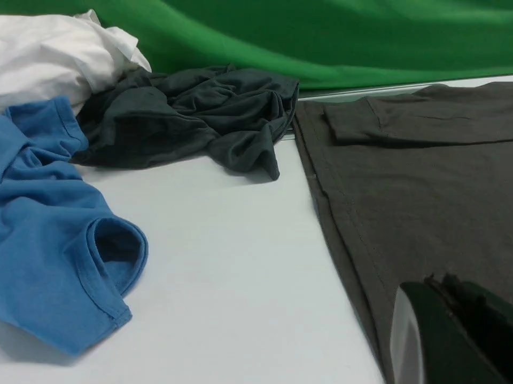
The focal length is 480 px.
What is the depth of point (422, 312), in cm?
9.9
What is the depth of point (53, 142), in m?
0.468
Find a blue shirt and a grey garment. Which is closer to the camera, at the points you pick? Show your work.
Blue shirt: at (28, 235), depth ≈ 34.8 cm
Grey garment: at (188, 117), depth ≈ 50.5 cm
Comparison: 34.8 < 50.5
Closer: blue shirt
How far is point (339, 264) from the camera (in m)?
0.369
